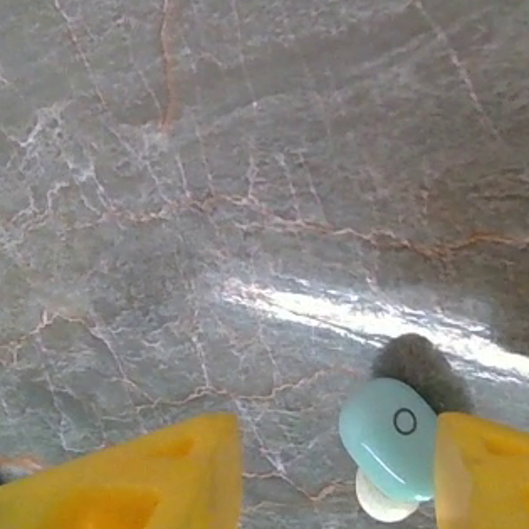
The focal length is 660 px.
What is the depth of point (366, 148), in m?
0.105
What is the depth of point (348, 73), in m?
0.102
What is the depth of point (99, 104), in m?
0.125
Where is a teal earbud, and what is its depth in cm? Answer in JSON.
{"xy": [392, 439], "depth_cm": 10.9}
